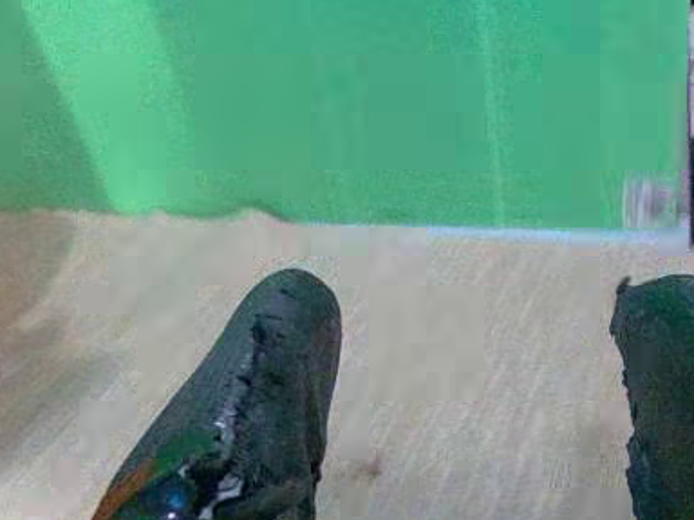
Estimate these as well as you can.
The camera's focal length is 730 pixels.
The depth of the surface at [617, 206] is 12.6 in.
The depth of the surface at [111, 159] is 16.8 in.
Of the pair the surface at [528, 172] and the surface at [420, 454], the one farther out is the surface at [528, 172].
